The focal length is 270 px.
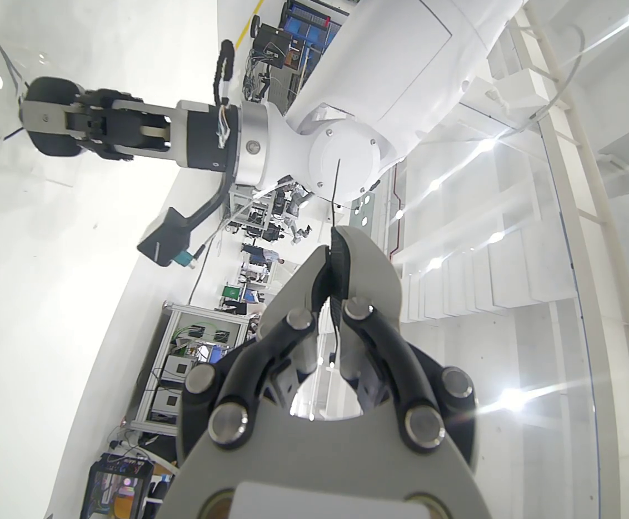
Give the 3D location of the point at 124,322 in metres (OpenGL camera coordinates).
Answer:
(-1.531, -0.511, -2.162)

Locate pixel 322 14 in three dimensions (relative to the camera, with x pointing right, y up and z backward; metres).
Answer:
(0.158, 4.331, -4.310)

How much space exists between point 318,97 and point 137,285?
2509 mm

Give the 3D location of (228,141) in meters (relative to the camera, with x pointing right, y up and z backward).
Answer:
(-0.069, 0.097, -0.213)

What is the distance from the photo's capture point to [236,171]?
229mm

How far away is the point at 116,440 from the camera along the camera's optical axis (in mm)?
2612

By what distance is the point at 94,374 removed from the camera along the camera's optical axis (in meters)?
1.87

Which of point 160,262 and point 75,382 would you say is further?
point 75,382

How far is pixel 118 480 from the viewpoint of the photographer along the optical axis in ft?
7.58

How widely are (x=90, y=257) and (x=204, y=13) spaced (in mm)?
504

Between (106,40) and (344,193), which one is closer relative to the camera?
(344,193)

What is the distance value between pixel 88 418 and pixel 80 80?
2.57 m

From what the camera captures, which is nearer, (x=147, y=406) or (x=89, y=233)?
(x=89, y=233)

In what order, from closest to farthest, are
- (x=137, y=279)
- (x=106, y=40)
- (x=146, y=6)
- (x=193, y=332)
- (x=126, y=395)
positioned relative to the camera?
(x=106, y=40) < (x=146, y=6) < (x=137, y=279) < (x=126, y=395) < (x=193, y=332)

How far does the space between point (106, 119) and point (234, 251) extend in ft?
18.78

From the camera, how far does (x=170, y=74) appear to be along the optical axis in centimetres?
44.9

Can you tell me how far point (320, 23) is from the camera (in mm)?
4321

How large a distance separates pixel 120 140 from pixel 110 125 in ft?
0.04

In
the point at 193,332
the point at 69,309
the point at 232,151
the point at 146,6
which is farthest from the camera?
the point at 193,332

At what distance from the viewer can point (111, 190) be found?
39.9cm

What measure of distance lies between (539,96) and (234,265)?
5.50m

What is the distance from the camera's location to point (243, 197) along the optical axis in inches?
165.37

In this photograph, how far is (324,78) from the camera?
216mm
